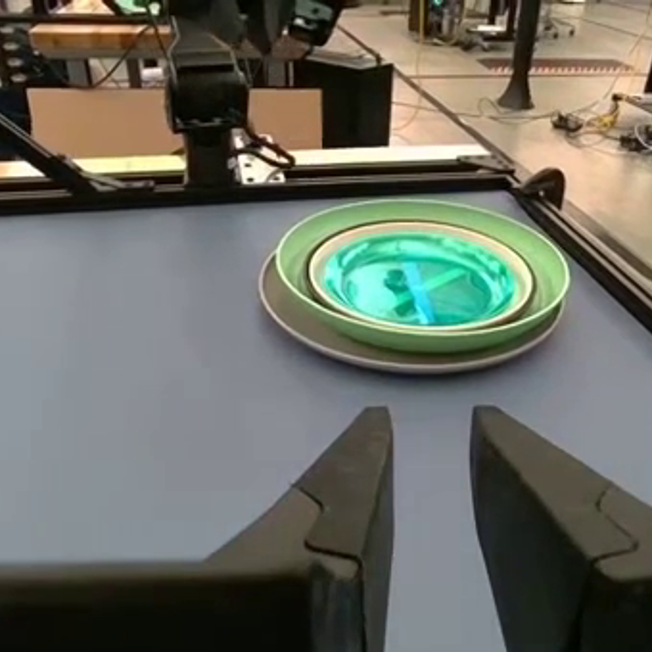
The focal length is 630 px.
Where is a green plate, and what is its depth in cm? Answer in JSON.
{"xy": [417, 211], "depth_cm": 64.4}
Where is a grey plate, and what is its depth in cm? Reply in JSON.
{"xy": [302, 325], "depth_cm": 48.3}
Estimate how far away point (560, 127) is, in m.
4.441
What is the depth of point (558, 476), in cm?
7.9
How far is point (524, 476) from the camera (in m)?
0.079
